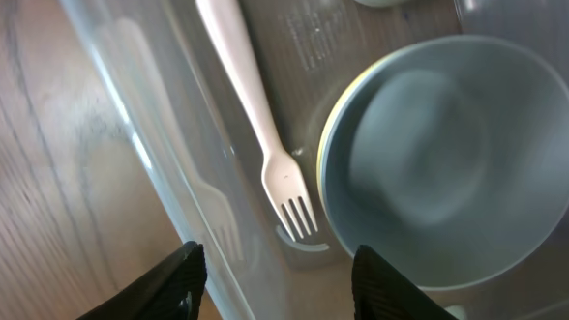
How far apart are pixel x=303, y=313 and pixel x=322, y=126 in real space, point to point? Answer in centimeters. Digits only. 13.8
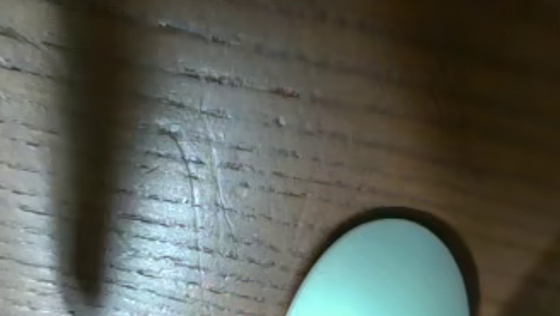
How far apart are pixel x=116, y=117 and pixel x=456, y=289 in real space, point to point? Answer in centimeters. Digits only. 5.9
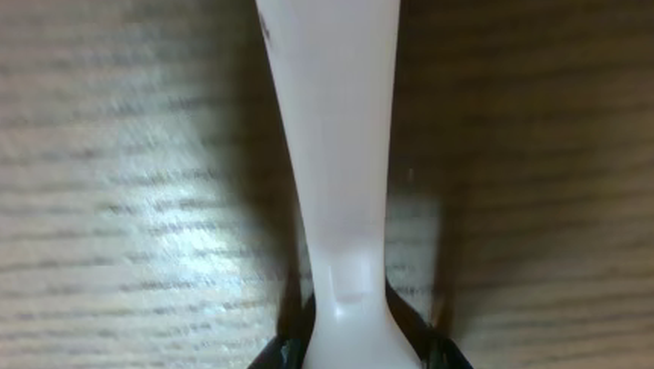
How far apart are pixel x=424, y=169 and pixel x=199, y=40 in real space, point to point? Answer in centimeters. Digits only. 3.8
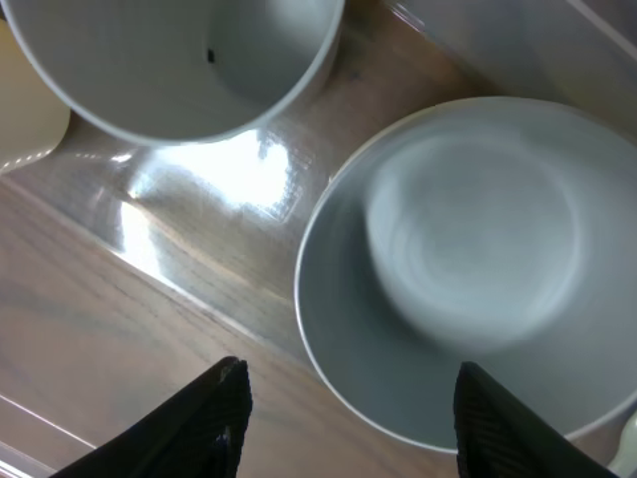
How far apart are pixel x=587, y=85 and pixel x=284, y=395 in real space, point to point? Answer in centimeters. Digits only. 20.2
